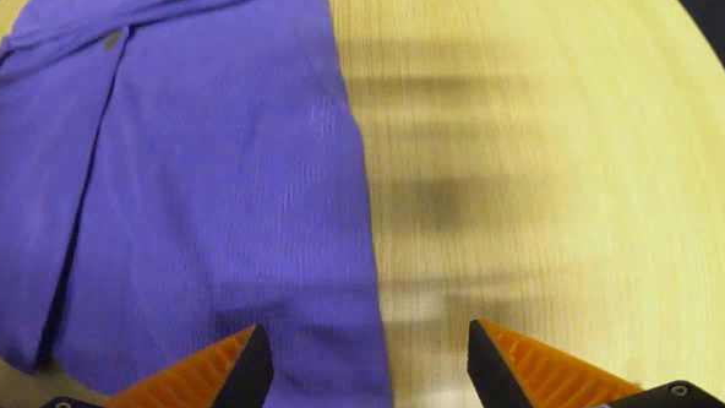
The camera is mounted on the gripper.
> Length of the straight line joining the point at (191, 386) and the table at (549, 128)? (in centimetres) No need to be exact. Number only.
23
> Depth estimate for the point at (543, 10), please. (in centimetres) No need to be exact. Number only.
25
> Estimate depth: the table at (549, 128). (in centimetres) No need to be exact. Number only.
22
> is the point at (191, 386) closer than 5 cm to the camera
No.
